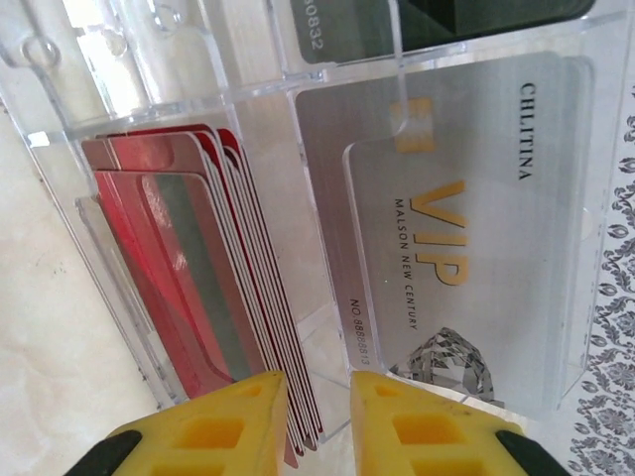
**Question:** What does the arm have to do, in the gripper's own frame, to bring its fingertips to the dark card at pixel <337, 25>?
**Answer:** The fingertips will meet the dark card at pixel <337, 25> after a gripper-frame move of 0.1 in right, 3.1 in up and 0.8 in forward.

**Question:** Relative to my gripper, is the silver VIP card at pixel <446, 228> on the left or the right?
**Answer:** right

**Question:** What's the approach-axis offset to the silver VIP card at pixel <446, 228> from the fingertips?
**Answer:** Estimated 0.5 in.

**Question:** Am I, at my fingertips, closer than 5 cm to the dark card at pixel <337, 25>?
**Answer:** No.

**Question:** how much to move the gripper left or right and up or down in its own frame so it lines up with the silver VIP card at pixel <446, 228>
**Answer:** The gripper should go 1.1 in right and 1.5 in up.

